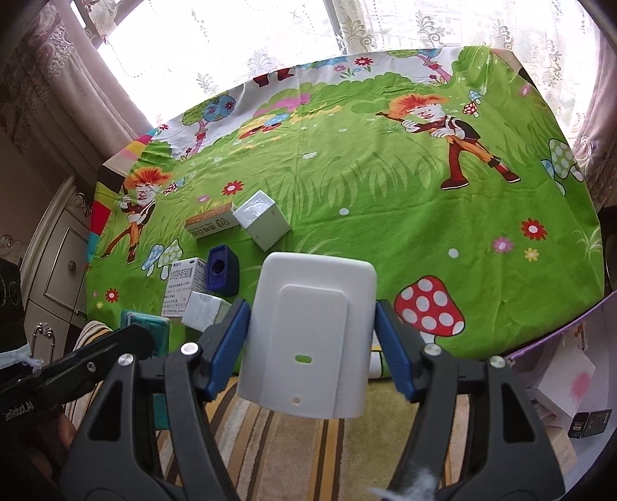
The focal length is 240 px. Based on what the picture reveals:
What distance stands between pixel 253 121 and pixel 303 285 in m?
0.490

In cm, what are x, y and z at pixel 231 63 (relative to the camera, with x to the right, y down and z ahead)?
(-21.8, -47.9, 48.5)

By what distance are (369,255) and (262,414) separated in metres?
0.161

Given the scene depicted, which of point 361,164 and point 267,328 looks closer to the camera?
point 267,328

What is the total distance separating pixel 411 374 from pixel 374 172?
246 mm

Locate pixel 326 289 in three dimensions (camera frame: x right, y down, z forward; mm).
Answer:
(7, 24, 111)

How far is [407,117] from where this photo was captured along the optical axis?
32.5 centimetres

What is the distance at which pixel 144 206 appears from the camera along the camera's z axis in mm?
430

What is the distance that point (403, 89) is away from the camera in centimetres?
37.7

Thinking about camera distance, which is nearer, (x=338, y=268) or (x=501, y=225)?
(x=338, y=268)

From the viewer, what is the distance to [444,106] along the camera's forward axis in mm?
319

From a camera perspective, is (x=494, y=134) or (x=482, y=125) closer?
(x=494, y=134)

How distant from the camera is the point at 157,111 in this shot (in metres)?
0.569

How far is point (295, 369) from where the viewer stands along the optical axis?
0.302 ft

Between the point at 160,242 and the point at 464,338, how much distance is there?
0.421 meters

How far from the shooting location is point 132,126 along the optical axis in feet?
1.539

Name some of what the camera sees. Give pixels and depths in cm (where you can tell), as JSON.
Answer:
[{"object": "white plastic case", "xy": [309, 339], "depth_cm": 9.8}, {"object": "cabinet", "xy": [58, 270]}]

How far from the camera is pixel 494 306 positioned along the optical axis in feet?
0.489
